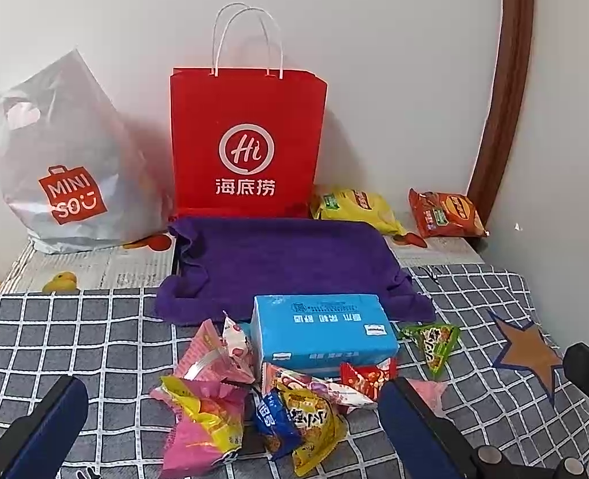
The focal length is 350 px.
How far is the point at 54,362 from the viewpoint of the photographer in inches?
12.67

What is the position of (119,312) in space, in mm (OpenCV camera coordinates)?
(-222, 92, 403)

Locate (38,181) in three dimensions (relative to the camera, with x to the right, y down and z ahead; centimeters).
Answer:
(-37.2, -9.8, 41.9)

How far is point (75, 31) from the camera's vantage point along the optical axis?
42.7 centimetres

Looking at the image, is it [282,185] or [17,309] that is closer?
[17,309]

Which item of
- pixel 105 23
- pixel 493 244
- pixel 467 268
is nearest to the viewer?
pixel 105 23

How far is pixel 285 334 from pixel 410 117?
53.8cm

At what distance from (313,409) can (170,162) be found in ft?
1.63

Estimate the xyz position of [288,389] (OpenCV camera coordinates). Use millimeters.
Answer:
(-3, 140, 312)

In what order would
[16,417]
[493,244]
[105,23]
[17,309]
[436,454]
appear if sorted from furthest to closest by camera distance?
[493,244] → [105,23] → [17,309] → [16,417] → [436,454]

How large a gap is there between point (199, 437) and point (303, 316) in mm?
175

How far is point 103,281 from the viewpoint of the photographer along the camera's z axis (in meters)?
0.46

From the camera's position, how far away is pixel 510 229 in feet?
2.36

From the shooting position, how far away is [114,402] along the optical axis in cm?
30.2

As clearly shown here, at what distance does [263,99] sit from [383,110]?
28.4 centimetres

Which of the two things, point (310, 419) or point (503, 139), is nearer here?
point (310, 419)

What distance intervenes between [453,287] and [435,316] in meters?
0.10

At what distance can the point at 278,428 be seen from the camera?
0.924ft

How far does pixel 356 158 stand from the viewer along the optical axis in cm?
70.3

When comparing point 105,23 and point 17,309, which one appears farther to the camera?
point 105,23

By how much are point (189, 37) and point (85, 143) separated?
25.0cm

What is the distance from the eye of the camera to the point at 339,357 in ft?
1.17

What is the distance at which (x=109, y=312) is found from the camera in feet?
1.31
